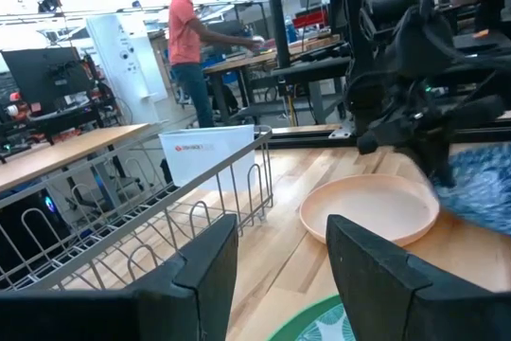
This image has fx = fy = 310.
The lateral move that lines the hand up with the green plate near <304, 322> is 3.2 cm right.
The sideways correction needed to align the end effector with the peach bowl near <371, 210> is 16.3 cm right.
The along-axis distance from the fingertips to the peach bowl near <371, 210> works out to 31.3 cm.
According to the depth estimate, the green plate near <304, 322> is 26.3 cm from the camera.
